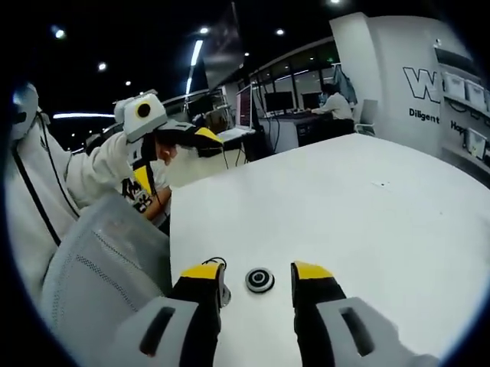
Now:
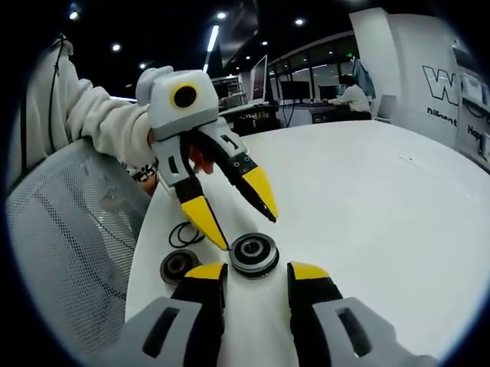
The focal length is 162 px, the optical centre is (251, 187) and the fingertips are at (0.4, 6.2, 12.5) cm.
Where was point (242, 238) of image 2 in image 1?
[252, 271]
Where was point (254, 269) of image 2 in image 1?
[260, 289]
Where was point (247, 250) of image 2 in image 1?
[256, 278]
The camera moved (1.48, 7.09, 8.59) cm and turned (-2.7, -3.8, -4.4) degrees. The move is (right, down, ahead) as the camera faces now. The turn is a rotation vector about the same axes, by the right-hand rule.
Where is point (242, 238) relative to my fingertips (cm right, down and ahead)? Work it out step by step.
In image 1: (252, 271)
Lens distortion: too large to triangulate
Estimated depth: about 14.4 cm
Right of the camera = (x - centre x) * depth / focal length = (242 - 251) * 14.4 / 162 = -0.8 cm
Down from the camera = (y - centre y) * depth / focal length = (238 - 187) * 14.4 / 162 = 4.5 cm
From the fingertips = (right, down, depth) - fingertips = (-0.8, 4.5, 14.4) - (0.4, 6.2, 12.5) = (-1.2, -1.7, 1.9) cm
If I closed now, would that point be between the fingertips? no
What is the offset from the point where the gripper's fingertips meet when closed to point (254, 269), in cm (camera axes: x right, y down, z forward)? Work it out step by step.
In image 1: (260, 289)
Lens distortion: too large to triangulate
Estimated depth: about 11.6 cm
Right of the camera: about 0.2 cm
Down from the camera: about 6.4 cm
From the fingertips = (right, down, depth) - fingertips = (0.2, 6.4, 11.6) - (0.4, 6.2, 12.5) = (-0.2, 0.2, -0.9) cm
If I closed now, would that point be between the fingertips? yes
